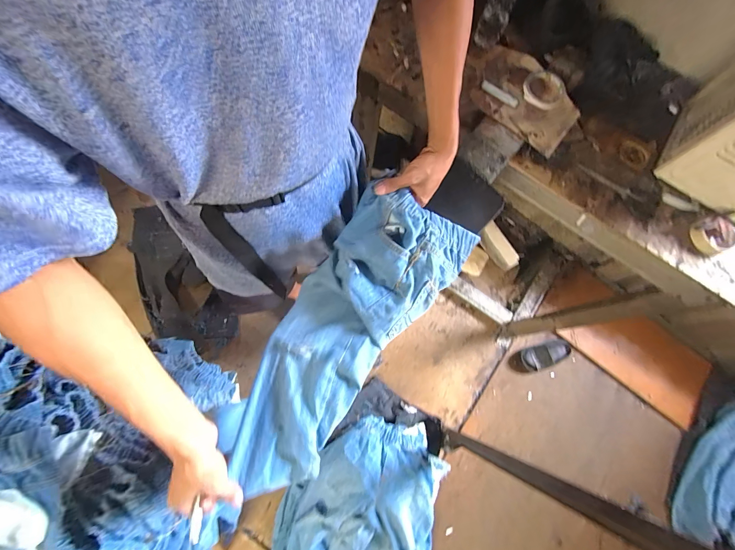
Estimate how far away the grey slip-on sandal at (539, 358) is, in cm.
135.8
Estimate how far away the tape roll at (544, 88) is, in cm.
67.1
